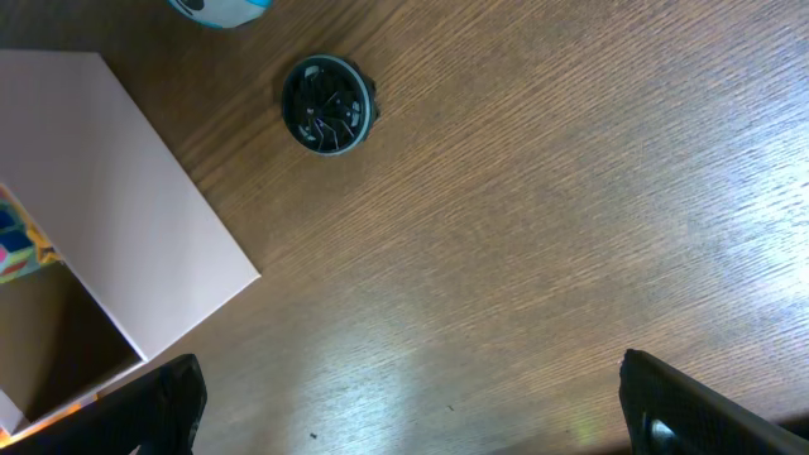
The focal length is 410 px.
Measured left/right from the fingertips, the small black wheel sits 39 mm left.
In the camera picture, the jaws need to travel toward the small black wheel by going up.
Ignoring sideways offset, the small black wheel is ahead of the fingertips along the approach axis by 157 mm.
